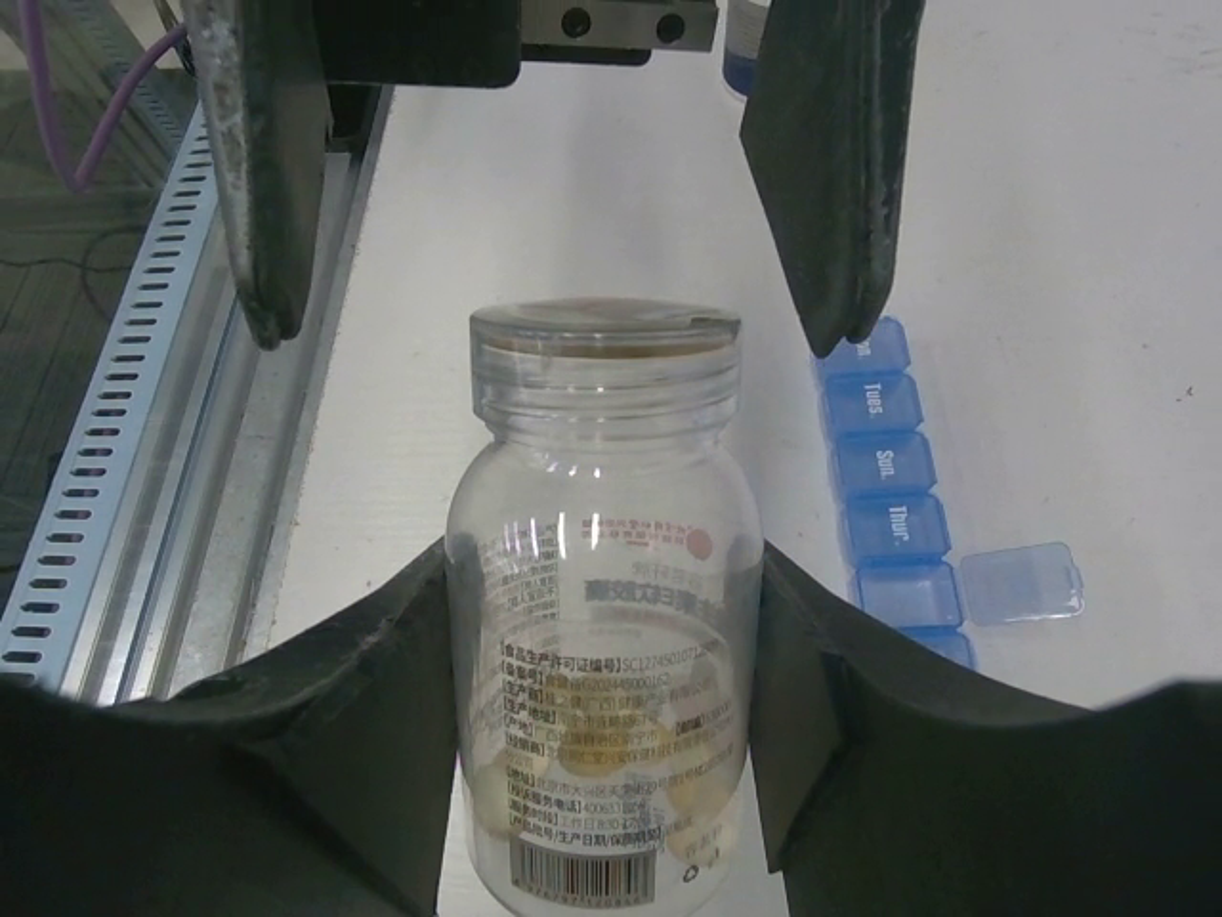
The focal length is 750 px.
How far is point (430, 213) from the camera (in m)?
0.407
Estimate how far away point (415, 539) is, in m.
0.332
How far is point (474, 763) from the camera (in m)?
0.115
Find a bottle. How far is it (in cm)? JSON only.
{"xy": [604, 545], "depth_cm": 9.7}
